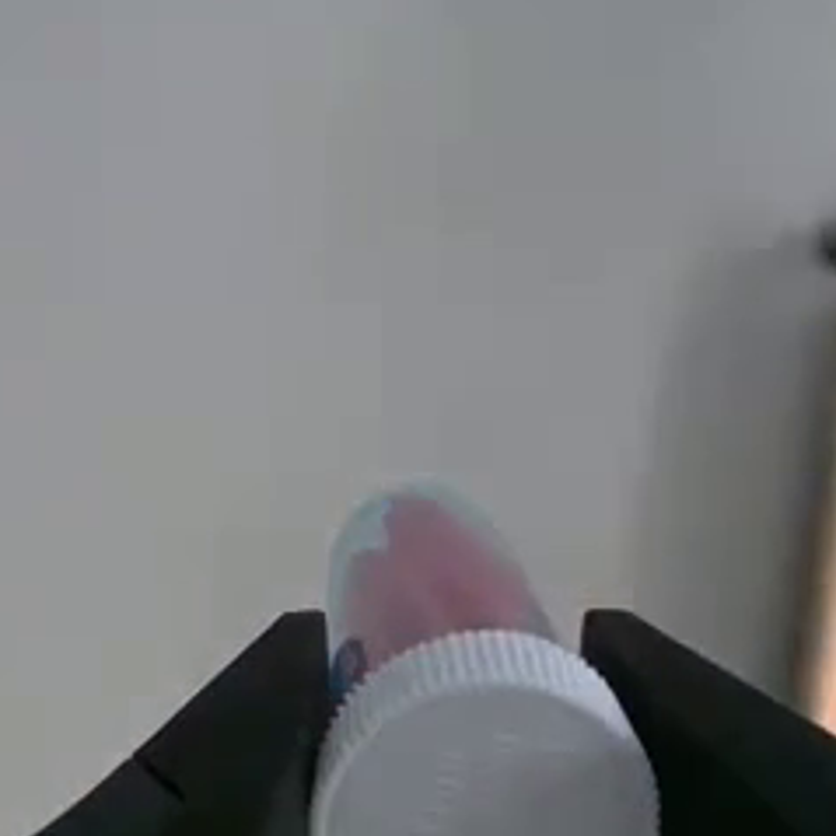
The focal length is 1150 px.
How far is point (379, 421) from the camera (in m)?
0.402
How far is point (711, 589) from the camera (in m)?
0.415
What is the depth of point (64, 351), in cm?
39.0
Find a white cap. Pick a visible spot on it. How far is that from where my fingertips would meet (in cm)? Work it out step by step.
Where the fingertips would meet: at (479, 674), depth ≈ 10.9 cm
White cap: at (487, 806), depth ≈ 8.2 cm
Ahead = object depth - fingertip depth = 8.2 - 10.9 = -2.7 cm
Right of the fingertips ≈ -0.2 cm
Down from the fingertips ≈ 0.5 cm
Straight-line distance = √(ahead² + right² + down²) = √((-2.7)² + (-0.2)² + 0.5²) = 2.8 cm
